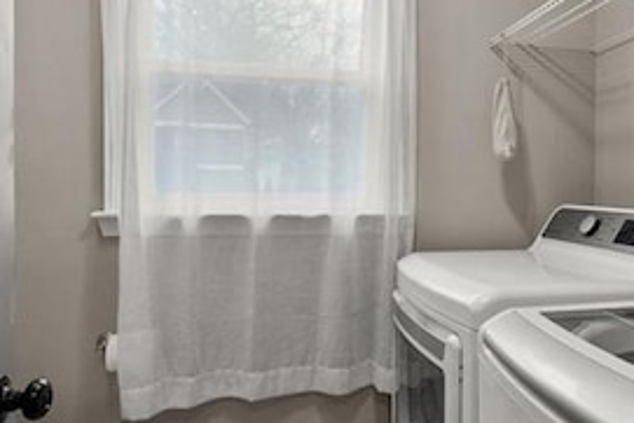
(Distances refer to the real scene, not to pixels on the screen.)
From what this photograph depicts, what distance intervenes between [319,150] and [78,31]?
34.4 inches

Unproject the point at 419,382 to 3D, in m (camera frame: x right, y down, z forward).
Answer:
(0.31, 0.48, 1.68)

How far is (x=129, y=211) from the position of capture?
1.96 m

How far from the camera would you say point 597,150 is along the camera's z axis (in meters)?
2.19

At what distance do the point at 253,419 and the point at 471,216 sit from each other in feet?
3.47

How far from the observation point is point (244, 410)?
215cm

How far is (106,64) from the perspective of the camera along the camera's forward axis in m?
1.94

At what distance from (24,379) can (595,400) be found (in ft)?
6.46

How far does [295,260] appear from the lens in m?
2.07

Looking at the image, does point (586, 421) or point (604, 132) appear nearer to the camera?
point (586, 421)

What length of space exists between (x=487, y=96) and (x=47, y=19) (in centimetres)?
154

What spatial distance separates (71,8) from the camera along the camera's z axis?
6.56 feet

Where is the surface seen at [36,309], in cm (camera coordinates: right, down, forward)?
(-88, 30, 208)

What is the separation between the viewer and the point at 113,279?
2.10 m

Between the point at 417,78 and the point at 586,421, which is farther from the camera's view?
the point at 417,78

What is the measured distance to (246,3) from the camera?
6.41ft

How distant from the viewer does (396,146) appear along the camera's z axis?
203 cm

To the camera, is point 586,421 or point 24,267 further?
point 24,267

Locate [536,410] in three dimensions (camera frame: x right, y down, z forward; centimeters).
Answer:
(33, 29, 86)

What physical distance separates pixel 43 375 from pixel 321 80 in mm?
1305

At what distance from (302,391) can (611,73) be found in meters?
1.64
